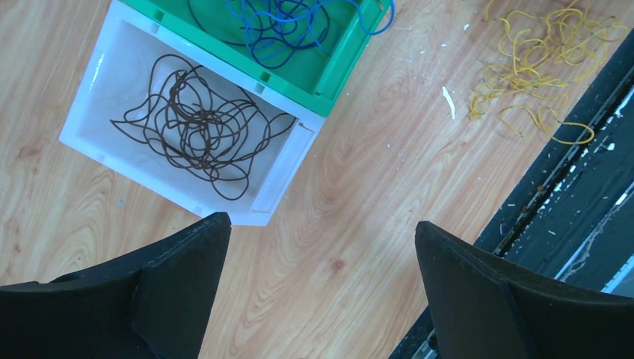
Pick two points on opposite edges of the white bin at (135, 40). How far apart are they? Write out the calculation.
True size ≈ 11.9 cm
Edges: (148, 188), (219, 60)
Apparent size = √((219 - 148)² + (188 - 60)²) = 146 px
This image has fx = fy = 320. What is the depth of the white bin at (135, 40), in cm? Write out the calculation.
Distance = focal length × true size / apparent size = 320 × 11.9 / 146 = 26.1 cm
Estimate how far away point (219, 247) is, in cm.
13.8
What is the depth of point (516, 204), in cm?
35.2
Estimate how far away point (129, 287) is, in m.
0.074
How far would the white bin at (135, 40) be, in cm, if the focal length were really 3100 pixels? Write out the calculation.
Distance = focal length × true size / apparent size = 3100 × 11.9 / 146 = 252.7 cm
